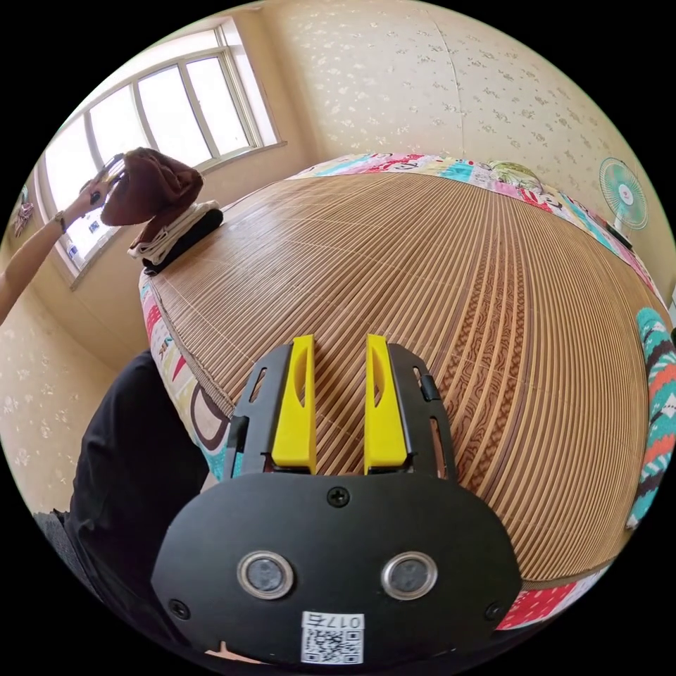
Comparing the surface at (322, 330) and the surface at (463, 398), the more distant object is the surface at (322, 330).
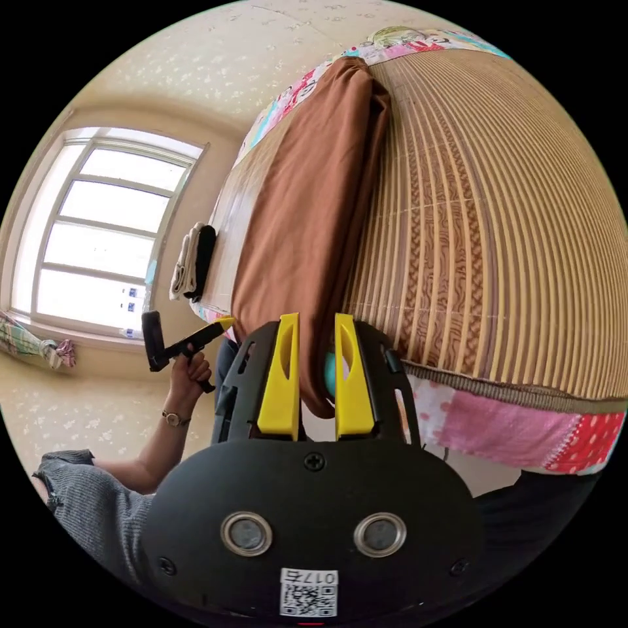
Comparing the surface at (389, 176) and the surface at (176, 306), the more distant object is the surface at (176, 306).
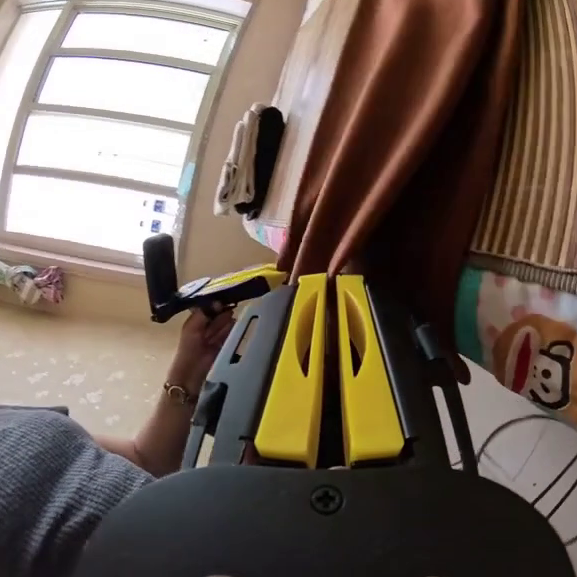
Comparing the surface at (257, 85) and the surface at (121, 197), the more distant object is the surface at (121, 197).
